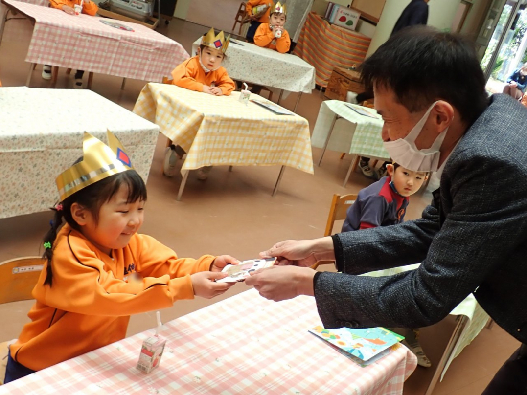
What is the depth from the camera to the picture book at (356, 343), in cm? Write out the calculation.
Opposite edges: (314, 335), (404, 337)
Physical size parallel to the image plane ≈ 27.0 cm
Size in the image = √((404 - 314)² + (337 - 335)²) = 90 px
Focal length ≈ 550 px
Distance = focal length · physical size / size in the image = 550 · 27.0 / 90 = 165.0 cm
